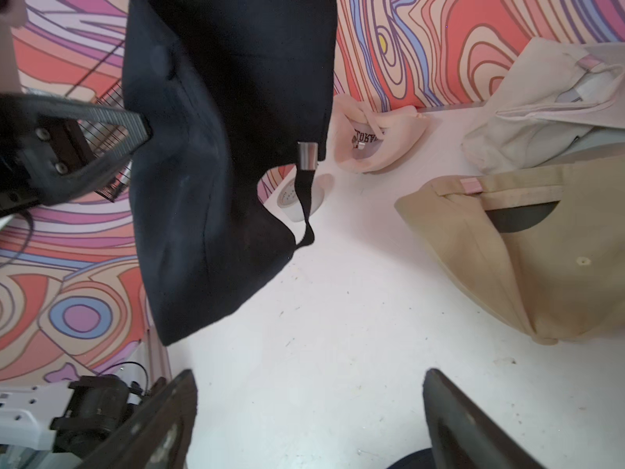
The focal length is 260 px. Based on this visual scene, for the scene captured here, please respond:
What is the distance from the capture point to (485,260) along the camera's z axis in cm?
22.9

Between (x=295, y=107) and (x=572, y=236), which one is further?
(x=572, y=236)

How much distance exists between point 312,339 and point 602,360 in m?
0.290

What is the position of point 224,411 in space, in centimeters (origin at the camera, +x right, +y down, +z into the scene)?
(-13.3, 25.0, 39.8)

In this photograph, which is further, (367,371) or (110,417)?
(110,417)

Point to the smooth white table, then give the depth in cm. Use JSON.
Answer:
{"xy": [356, 325], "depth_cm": 35.1}

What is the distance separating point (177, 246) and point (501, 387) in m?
0.284

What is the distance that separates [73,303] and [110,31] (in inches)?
21.43

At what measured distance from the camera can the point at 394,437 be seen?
10.09 inches

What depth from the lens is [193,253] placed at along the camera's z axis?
0.142 metres

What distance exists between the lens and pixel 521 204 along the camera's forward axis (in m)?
0.277

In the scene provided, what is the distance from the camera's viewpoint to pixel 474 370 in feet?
0.820

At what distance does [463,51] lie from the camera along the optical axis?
44.7 centimetres

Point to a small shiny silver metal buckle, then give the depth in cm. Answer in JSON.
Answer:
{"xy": [307, 156], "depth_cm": 19.0}

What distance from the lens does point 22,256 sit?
52.9 centimetres

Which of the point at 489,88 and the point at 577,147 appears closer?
the point at 577,147

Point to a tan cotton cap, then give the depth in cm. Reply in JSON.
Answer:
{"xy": [538, 260], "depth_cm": 24.3}

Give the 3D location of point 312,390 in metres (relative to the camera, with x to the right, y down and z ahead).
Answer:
(0.000, 0.185, 0.334)

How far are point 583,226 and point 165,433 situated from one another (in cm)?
31.2

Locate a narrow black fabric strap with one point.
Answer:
(302, 198)

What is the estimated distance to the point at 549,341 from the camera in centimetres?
20.7
